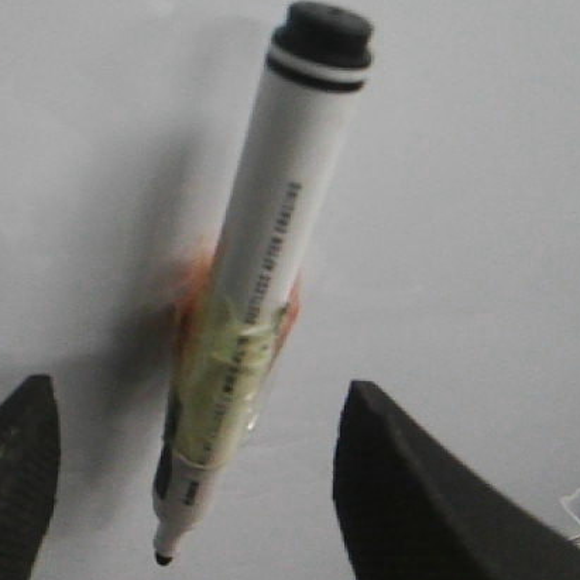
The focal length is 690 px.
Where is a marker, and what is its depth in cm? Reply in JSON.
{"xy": [318, 58], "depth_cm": 10.3}
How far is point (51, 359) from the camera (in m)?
0.144
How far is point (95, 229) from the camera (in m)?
0.130
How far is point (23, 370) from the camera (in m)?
0.143
